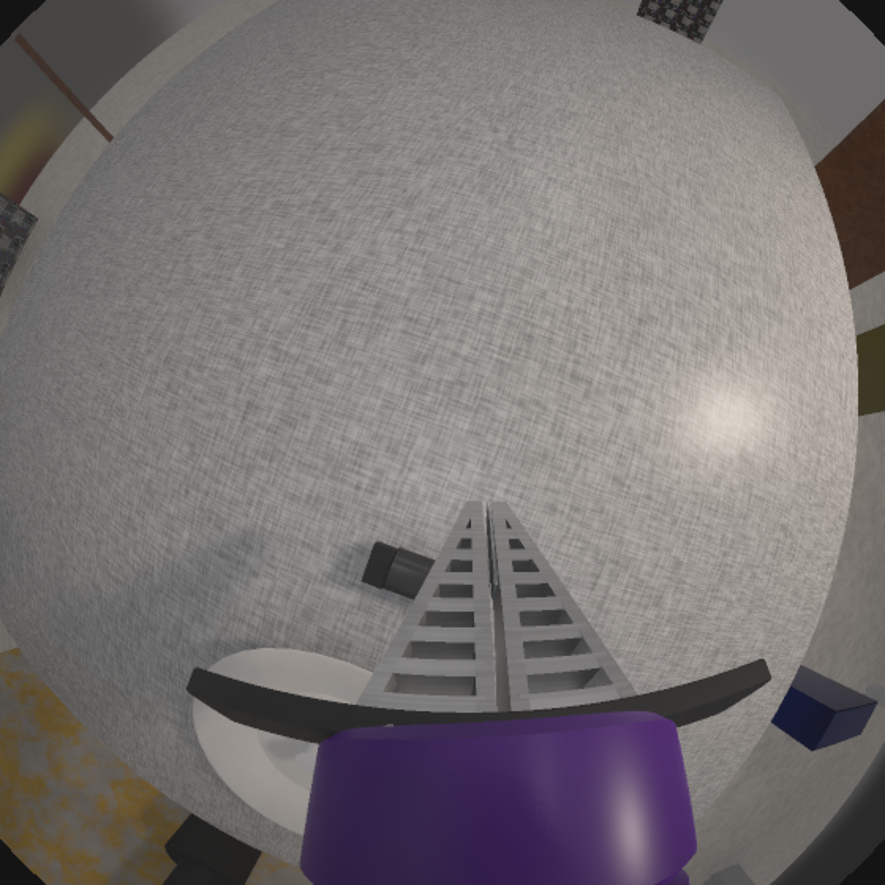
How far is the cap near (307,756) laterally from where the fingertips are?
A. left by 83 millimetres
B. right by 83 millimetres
A
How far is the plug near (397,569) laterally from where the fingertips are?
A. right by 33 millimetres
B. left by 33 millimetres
B
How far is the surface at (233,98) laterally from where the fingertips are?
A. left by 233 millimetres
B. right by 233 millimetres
A
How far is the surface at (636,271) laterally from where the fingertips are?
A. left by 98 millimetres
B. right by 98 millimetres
B
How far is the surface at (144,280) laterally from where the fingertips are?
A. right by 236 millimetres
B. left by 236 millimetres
B
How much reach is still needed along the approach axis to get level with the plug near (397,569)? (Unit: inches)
0.8 inches
